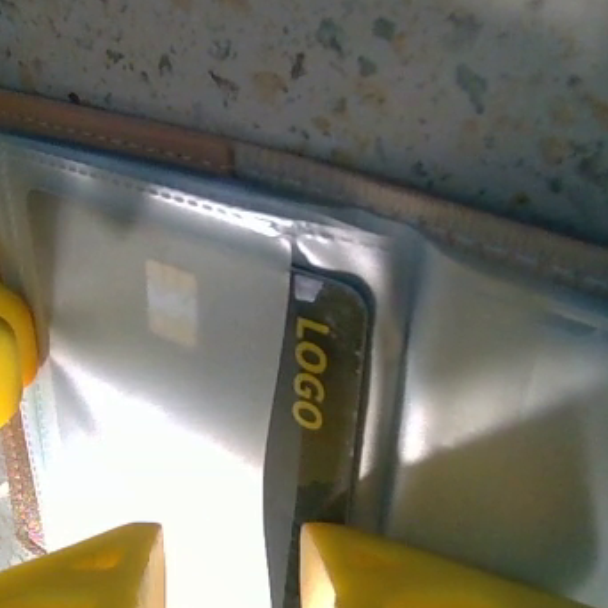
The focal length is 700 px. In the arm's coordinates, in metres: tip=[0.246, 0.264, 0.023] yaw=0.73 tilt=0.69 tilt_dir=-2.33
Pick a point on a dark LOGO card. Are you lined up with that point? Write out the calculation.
Dark LOGO card: pixel (313, 381)
Where the gripper would land if lowered vertically: (270, 520)
Error right in the image ≈ 0.006 m
Error up in the image ≈ 0.028 m
Image right, in the arm's axes = (cos(yaw), sin(yaw)) = (cos(0.73), sin(0.73)) = (0.745, 0.667)
Image up, in the arm's axes = (-sin(yaw), cos(yaw)) = (-0.667, 0.745)
Move = error right × image right + error up × image up = 0.006 × (0.745, 0.667) + 0.028 × (-0.667, 0.745) = (-0.014, 0.025) m
Goal = tip + move = (0.246, 0.264) + (-0.014, 0.025) = (0.232, 0.289) m
Length of the move = √((-0.014)² + 0.025²) = 0.029 m
Lined up (within 0.02 m)? 0.029 ≥ 0.02, so no
